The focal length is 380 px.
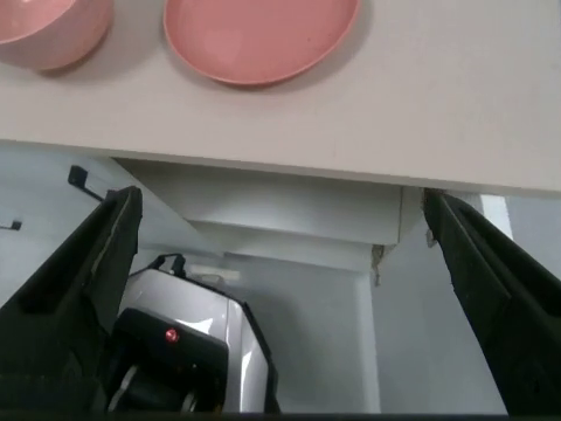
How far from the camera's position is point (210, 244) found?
948mm

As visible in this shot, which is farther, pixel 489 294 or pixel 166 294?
pixel 166 294

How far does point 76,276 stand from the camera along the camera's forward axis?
8.6 cm

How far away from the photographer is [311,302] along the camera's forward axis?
3.423 ft

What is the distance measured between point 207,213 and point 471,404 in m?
0.514

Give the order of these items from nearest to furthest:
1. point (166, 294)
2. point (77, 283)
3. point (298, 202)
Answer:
point (77, 283) → point (298, 202) → point (166, 294)

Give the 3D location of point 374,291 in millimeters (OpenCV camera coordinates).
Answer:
(225, 195, 942)

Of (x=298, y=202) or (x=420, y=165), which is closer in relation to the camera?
(x=420, y=165)

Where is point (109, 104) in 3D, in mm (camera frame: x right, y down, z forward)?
(-163, -101, 355)

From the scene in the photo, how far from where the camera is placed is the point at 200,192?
746mm

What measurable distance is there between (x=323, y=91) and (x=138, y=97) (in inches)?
6.80

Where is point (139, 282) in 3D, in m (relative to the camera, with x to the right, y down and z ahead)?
(-0.343, 0.174, 0.917)

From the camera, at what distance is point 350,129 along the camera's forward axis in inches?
13.16

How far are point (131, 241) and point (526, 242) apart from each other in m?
1.229

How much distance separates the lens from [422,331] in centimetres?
53.6

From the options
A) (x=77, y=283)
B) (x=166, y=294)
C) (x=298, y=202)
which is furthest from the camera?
(x=166, y=294)

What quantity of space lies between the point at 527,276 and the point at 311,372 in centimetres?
99.7

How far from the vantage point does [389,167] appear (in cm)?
32.2

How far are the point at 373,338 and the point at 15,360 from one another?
102.3 cm

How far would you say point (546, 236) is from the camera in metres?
1.100

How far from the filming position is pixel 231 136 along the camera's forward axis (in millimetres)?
337

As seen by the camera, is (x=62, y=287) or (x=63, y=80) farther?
(x=63, y=80)

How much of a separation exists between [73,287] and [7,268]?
140.6cm
